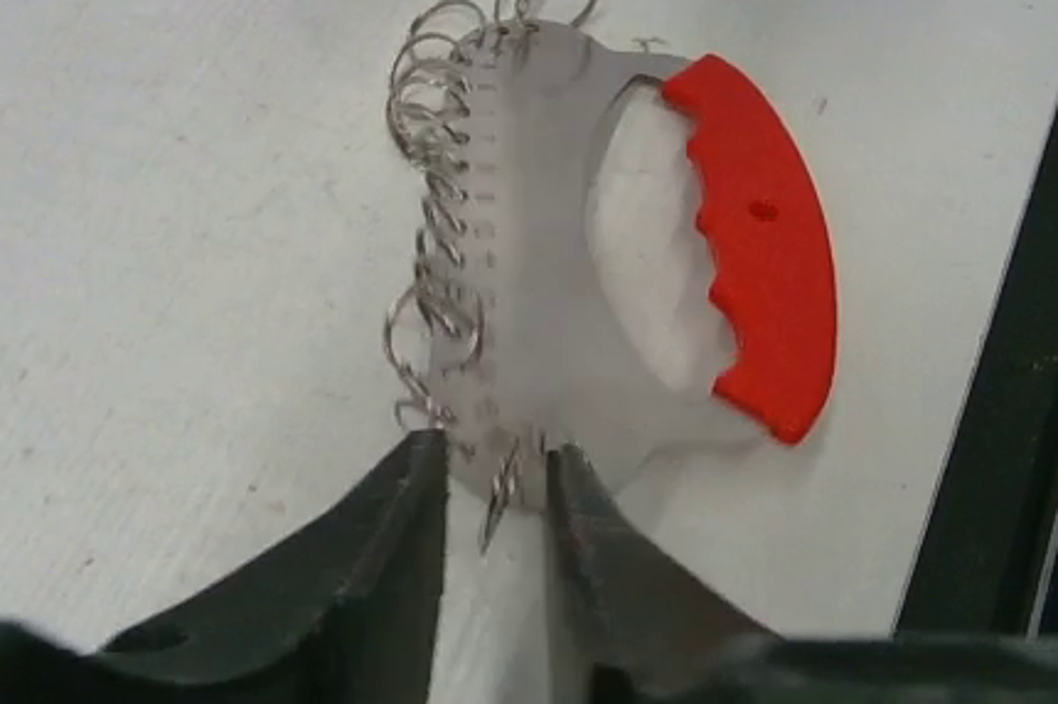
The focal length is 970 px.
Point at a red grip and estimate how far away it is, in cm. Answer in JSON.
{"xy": [761, 215], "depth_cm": 24.5}
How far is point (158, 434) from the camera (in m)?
0.226
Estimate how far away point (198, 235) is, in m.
0.246
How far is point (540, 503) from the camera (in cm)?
21.5
